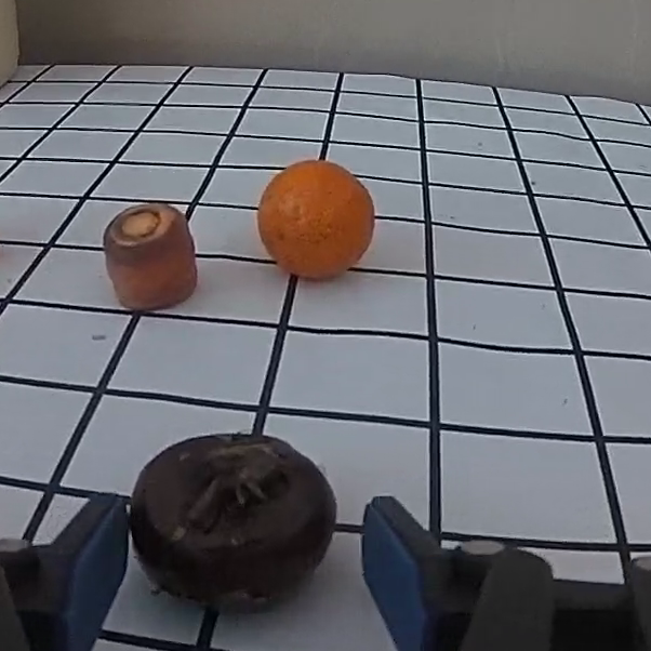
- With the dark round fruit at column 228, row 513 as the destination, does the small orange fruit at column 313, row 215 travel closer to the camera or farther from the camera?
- closer
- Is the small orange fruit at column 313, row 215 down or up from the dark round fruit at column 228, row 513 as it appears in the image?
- up
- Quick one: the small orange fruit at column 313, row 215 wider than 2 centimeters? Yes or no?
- yes
